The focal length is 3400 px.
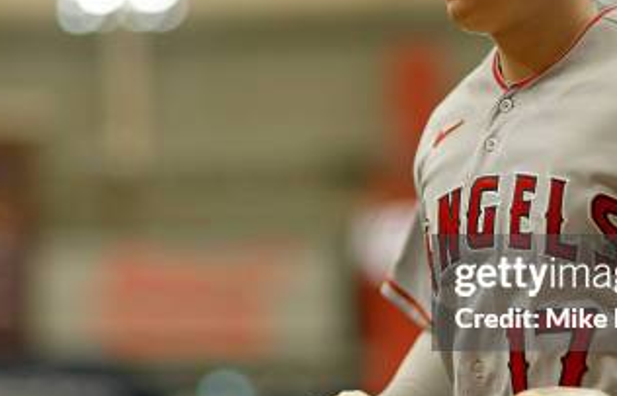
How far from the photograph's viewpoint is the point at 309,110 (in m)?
46.6

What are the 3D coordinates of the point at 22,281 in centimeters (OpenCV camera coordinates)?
(-173, 51, 2061)

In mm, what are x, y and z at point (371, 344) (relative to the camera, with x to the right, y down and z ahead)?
(608, 1404, 32638)

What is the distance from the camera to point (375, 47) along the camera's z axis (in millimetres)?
46010

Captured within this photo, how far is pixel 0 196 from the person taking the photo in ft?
70.0

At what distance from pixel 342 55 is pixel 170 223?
3281 mm

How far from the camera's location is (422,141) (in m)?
5.68

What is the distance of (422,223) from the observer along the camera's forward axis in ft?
18.1

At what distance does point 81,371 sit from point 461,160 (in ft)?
43.8

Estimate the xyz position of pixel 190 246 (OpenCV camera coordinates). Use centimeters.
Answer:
(-160, 66, 4620)

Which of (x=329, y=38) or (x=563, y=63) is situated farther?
(x=329, y=38)

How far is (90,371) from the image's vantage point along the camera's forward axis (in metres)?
18.8

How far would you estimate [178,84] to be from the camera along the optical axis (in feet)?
152

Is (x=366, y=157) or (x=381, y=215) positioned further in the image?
(x=366, y=157)

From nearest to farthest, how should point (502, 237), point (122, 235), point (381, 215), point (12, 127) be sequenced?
point (502, 237)
point (12, 127)
point (381, 215)
point (122, 235)

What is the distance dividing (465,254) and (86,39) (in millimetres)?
41461

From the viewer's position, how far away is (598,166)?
15.6 ft

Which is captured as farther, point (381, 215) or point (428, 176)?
point (381, 215)

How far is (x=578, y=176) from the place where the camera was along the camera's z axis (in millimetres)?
4787

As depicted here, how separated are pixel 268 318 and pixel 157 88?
6.65 m

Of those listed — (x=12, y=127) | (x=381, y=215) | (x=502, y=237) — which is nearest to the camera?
(x=502, y=237)

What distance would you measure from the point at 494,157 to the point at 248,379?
22.3 meters

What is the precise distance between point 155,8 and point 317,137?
3320 mm
